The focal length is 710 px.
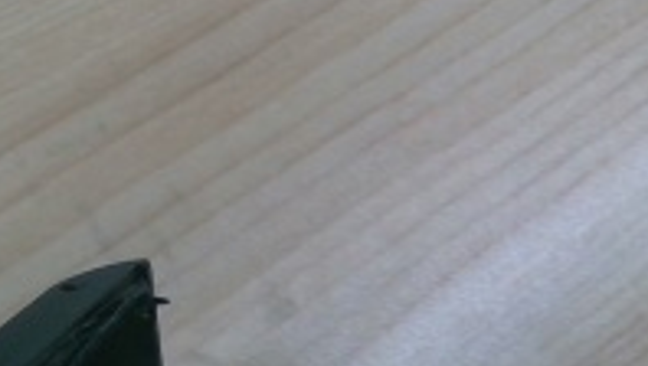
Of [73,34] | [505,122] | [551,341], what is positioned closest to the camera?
[551,341]

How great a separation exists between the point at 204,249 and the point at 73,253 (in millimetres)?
25

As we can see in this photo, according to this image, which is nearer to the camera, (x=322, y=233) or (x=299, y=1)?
(x=322, y=233)

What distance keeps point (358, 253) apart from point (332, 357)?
20 millimetres

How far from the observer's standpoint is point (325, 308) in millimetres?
126

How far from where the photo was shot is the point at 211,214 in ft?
0.452

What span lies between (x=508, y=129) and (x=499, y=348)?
0.045m

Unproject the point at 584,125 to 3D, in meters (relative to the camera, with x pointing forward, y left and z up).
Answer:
(0.137, -0.051, 0.011)

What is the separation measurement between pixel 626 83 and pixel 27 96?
12.3 centimetres

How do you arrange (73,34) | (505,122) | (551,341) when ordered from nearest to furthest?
(551,341) → (505,122) → (73,34)

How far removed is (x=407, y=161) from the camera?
5.43 inches

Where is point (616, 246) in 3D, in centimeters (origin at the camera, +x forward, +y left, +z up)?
(12.4, -5.4, -1.2)

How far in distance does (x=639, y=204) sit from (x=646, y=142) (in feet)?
0.045

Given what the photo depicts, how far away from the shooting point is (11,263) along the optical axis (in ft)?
0.451

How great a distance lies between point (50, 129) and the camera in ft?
0.493

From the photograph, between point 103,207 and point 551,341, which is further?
point 103,207

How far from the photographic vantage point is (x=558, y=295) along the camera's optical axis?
121mm

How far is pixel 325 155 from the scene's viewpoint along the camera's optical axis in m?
0.140

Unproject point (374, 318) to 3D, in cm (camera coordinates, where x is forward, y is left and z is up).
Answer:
(12.4, -0.9, -2.4)

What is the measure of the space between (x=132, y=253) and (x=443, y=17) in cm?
7.9

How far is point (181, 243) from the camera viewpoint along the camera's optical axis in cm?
13.6

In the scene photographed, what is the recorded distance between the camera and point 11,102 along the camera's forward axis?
15.4cm

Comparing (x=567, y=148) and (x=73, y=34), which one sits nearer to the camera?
(x=567, y=148)
